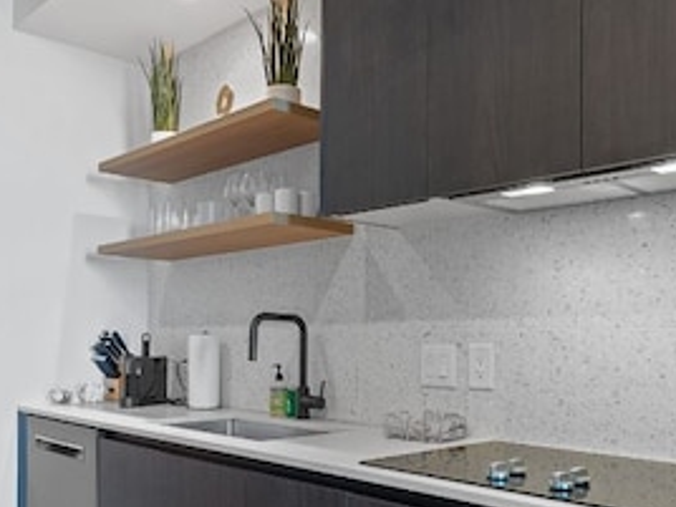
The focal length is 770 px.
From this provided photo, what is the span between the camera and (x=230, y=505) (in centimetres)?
192

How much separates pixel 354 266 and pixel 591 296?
2.74ft

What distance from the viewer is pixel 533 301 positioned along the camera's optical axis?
6.73 ft

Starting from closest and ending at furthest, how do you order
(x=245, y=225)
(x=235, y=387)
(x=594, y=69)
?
(x=594, y=69) → (x=245, y=225) → (x=235, y=387)

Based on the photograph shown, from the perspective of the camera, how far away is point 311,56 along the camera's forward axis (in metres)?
2.69

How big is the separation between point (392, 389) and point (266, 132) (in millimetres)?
936

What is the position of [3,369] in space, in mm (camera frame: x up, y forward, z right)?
(-474, 2999, -1361)

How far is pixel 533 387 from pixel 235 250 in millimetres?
1385

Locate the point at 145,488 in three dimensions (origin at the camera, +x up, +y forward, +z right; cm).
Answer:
(-72, 225, -59)

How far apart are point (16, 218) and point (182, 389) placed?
0.99m

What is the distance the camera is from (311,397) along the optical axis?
102 inches

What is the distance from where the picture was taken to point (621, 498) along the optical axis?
1.34 metres

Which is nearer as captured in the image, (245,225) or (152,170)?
(245,225)

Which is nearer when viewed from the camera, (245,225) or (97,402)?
(245,225)

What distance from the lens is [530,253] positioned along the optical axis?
2.07 metres

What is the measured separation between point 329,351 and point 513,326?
725 mm

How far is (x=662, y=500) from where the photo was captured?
4.37ft

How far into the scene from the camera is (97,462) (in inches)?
98.7

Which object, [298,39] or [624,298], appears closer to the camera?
[624,298]

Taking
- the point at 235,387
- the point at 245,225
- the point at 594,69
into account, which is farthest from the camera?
the point at 235,387

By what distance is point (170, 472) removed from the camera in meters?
2.15

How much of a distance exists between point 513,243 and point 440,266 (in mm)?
252

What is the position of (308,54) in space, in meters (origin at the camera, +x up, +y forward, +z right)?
(0.67, 2.69, -0.11)
